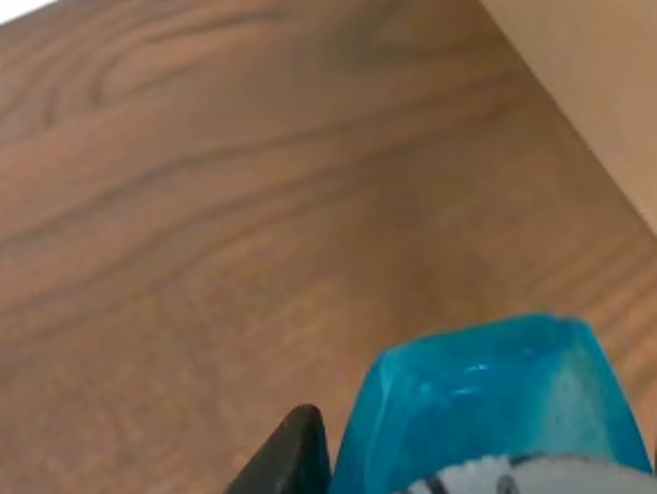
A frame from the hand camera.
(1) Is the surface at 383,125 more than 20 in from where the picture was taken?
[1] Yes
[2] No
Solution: [2]
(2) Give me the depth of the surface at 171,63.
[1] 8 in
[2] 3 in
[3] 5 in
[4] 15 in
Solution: [4]
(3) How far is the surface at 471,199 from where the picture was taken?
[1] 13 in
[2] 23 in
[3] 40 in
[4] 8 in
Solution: [1]
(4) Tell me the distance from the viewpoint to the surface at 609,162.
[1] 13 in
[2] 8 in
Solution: [1]
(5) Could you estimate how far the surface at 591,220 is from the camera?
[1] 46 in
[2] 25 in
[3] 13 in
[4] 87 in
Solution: [3]
